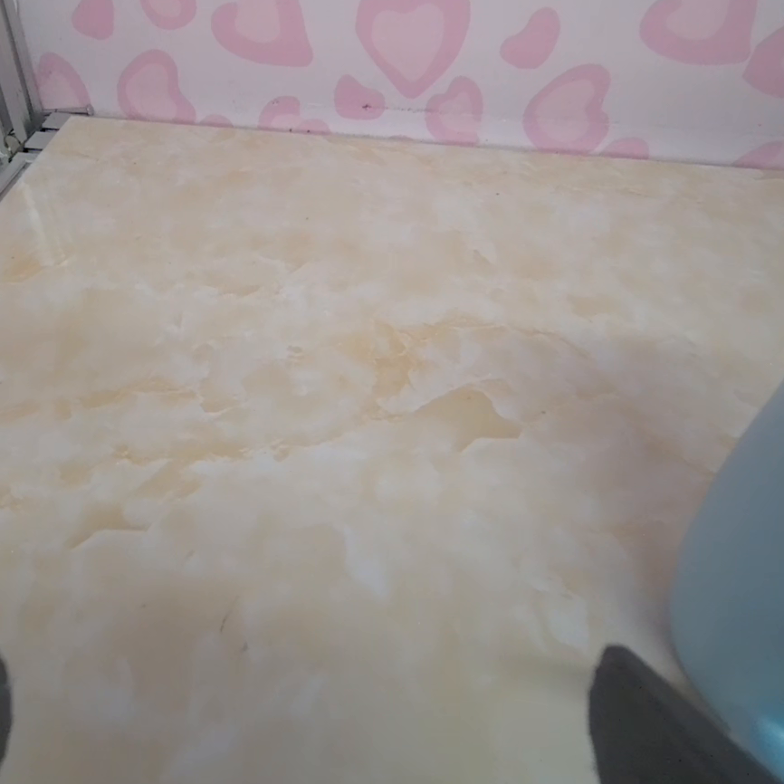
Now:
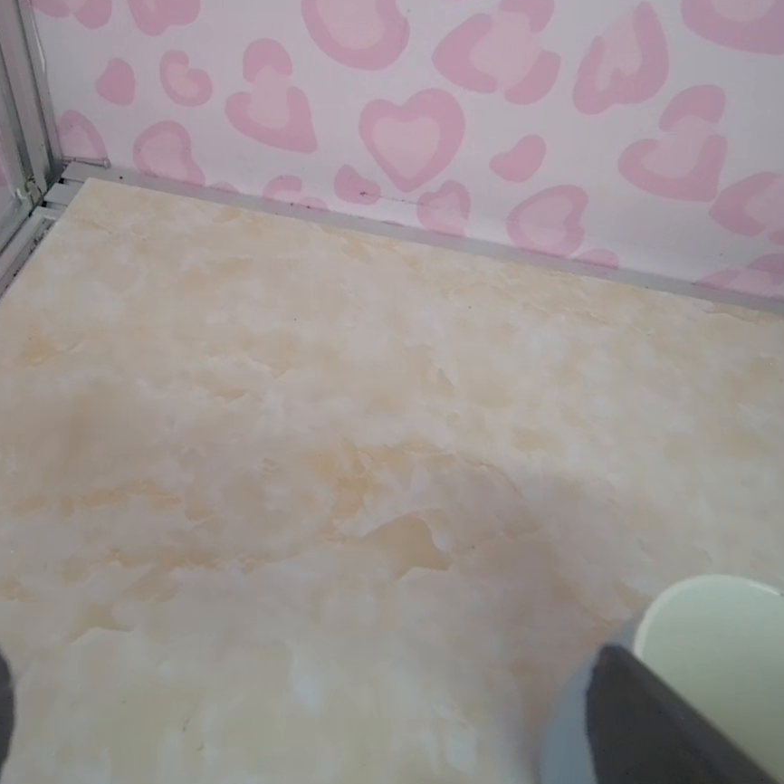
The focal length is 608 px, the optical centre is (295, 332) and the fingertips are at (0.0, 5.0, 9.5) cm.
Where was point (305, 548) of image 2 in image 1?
[347, 429]
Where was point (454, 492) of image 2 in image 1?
[512, 361]
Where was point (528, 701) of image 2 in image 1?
[641, 563]
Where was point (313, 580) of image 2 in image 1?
[361, 460]
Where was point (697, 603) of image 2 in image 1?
out of view
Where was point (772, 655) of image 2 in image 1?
out of view
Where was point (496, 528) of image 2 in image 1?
[567, 392]
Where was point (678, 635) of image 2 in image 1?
out of view
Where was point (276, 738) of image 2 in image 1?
[337, 629]
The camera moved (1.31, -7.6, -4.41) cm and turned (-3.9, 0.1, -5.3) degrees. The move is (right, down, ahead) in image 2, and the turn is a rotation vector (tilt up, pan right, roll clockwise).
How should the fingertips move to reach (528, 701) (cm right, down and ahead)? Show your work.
In image 1: (641, 563)
Lens distortion: small, but non-square pixels can throw off triangulation
Estimated depth ≈ 25.9 cm
Right of the camera ≈ 10.0 cm
Down from the camera ≈ 14.7 cm
From the fingertips = (right, down, depth) - fingertips = (10.0, 14.7, 25.9) - (0.0, 5.0, 9.5) = (10.0, 9.7, 16.4) cm
Between the fingers? no
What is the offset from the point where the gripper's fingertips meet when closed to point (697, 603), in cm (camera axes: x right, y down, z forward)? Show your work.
In image 1: out of view, so can't triangulate
Estimated depth ≈ 19.4 cm
Right of the camera ≈ 12.9 cm
Down from the camera ≈ 8.1 cm
From the fingertips = (right, down, depth) - fingertips = (12.9, 8.1, 19.4) - (0.0, 5.0, 9.5) = (12.9, 3.1, 9.9) cm
Between the fingers? no
